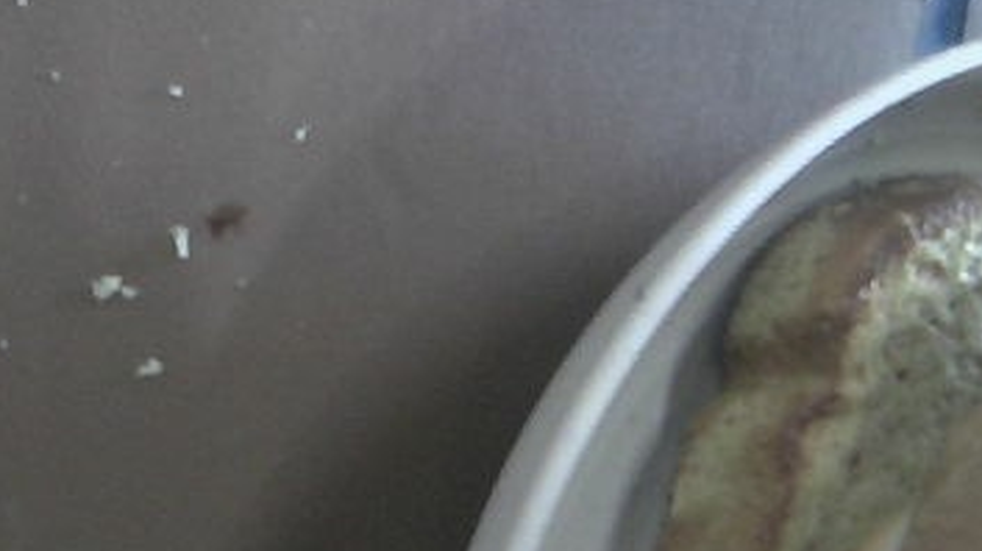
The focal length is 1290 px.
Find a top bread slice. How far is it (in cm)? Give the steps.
Position in the image: (858, 335)
Edges: (692, 432), (871, 533)
Size in pixels = √((871 - 692)² + (533 - 432)²) = 206 px
Physical size ≈ 2.5 cm
Depth = focal length × physical size / size in pixels = 1290 × 2.5 / 206 = 15.7 cm
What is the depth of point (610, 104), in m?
0.191
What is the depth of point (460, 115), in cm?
18.2
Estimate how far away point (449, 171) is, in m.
0.182
